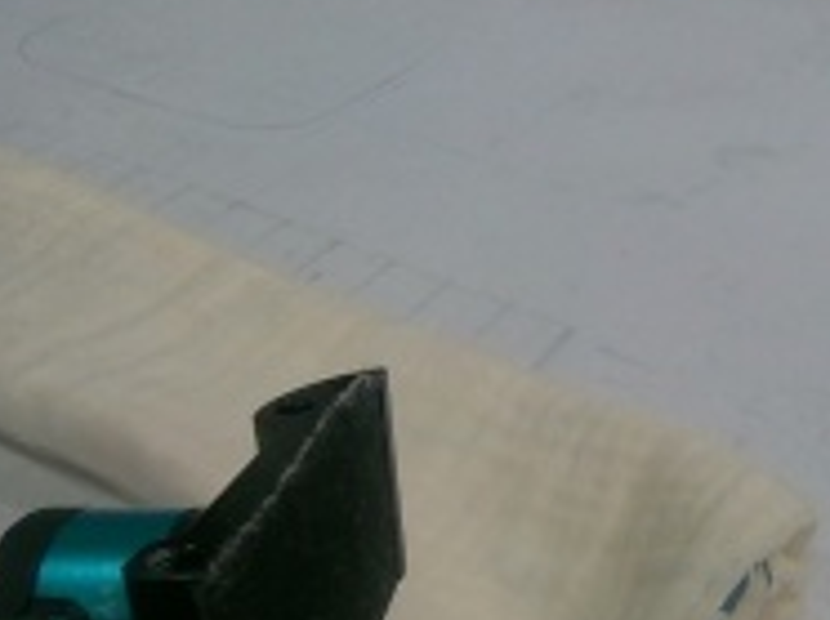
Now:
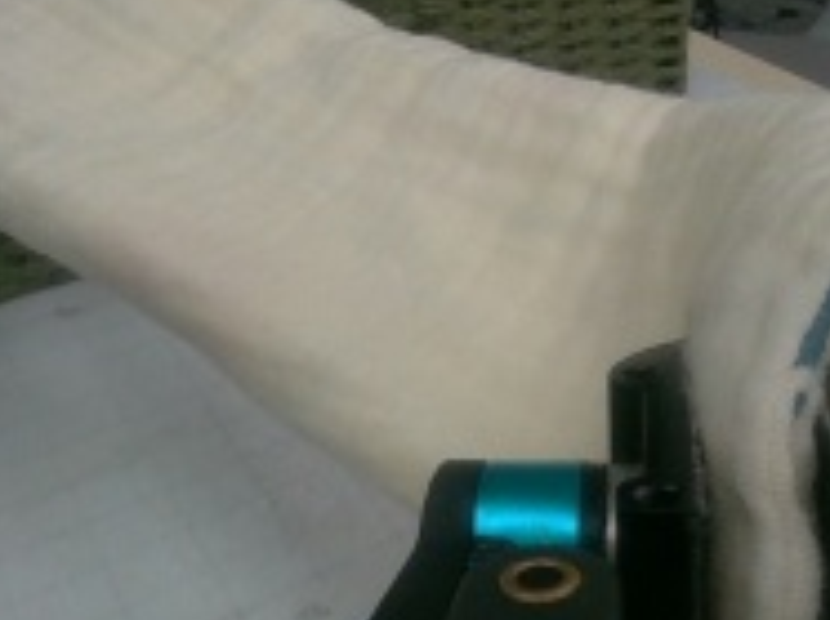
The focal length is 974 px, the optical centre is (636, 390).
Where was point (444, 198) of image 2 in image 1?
out of view
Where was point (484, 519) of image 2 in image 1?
on the gripper
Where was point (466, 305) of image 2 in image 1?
out of view
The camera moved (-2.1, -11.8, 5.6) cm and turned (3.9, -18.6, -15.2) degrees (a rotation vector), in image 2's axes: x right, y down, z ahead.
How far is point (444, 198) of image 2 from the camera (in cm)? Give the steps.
Same point in image 1: out of view, so can't triangulate
Estimated depth: about 16.6 cm
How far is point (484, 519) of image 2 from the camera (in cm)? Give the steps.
Same point in image 1: it moves with the camera, so can't triangulate
Estimated depth: about 8.0 cm
